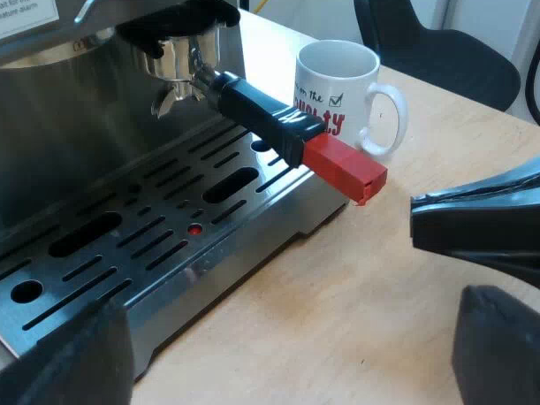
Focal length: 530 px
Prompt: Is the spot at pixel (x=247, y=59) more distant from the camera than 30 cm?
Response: yes

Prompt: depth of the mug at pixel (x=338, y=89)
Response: 49.7 cm

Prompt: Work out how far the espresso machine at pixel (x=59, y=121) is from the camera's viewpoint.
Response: 37.4 cm

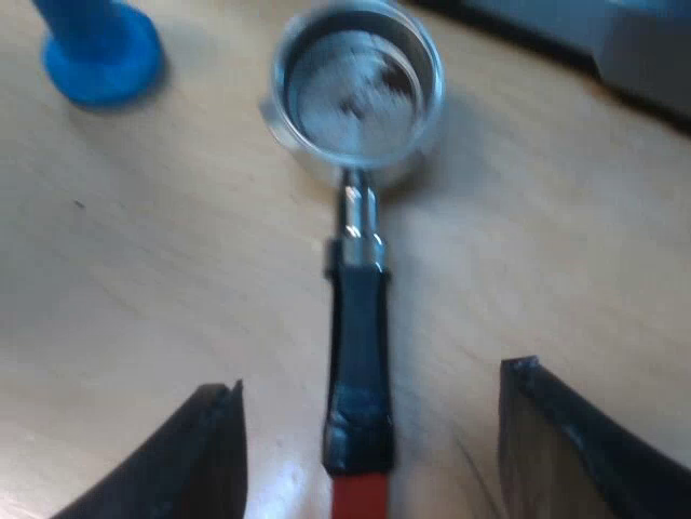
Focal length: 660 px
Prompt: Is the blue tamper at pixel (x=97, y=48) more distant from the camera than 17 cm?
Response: yes

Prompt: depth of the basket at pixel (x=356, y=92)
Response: 24.5 cm

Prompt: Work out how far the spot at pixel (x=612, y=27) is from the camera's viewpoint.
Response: 26.1 cm

